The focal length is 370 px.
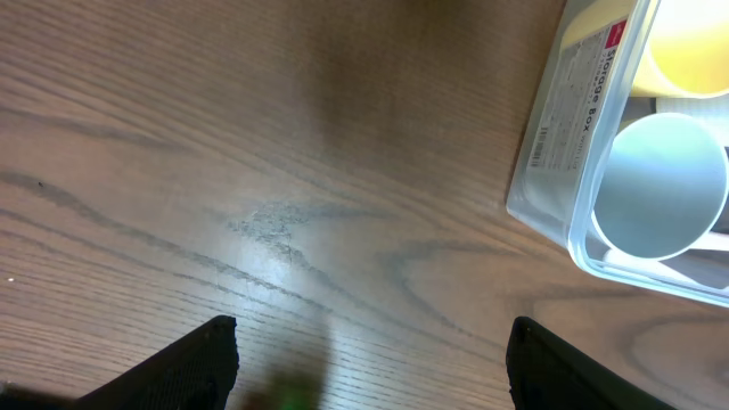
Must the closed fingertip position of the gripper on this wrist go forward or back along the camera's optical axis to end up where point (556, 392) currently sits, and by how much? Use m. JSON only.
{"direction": "back", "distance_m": 0.024}

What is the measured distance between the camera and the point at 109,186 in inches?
9.56

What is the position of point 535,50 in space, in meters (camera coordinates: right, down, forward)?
(0.117, -0.108, 0.255)

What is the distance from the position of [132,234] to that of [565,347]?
0.266m

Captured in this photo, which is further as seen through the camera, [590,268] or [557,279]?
[557,279]

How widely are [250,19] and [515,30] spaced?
0.581ft

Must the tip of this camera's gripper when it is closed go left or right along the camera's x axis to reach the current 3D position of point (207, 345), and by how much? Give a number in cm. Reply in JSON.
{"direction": "left", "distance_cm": 3.5}

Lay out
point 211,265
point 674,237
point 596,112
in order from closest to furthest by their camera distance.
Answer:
point 596,112, point 674,237, point 211,265

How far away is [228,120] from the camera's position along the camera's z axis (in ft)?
0.798

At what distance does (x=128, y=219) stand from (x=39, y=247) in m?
0.061

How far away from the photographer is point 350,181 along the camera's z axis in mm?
258

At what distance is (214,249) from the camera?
0.257 metres

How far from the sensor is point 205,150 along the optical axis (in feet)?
0.805

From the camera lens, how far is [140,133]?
239mm

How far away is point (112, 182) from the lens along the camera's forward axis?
24.3cm

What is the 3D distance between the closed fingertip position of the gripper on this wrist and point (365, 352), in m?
0.203

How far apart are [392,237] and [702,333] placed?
281 mm

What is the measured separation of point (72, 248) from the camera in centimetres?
24.7

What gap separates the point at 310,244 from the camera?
0.263 meters

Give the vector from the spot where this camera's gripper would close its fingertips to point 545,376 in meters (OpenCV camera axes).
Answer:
(0.037, 0.001, -0.020)

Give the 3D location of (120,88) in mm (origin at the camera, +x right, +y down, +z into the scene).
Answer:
(-158, -75, 233)

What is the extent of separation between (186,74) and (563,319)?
330 millimetres

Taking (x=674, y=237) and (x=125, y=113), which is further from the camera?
(x=125, y=113)

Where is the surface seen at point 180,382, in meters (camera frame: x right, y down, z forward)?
(-0.036, 0.034, 0.071)

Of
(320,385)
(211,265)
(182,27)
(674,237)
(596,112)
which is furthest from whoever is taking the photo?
(320,385)

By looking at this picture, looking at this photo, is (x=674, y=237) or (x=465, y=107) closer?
(x=674, y=237)

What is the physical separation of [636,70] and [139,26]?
0.274m
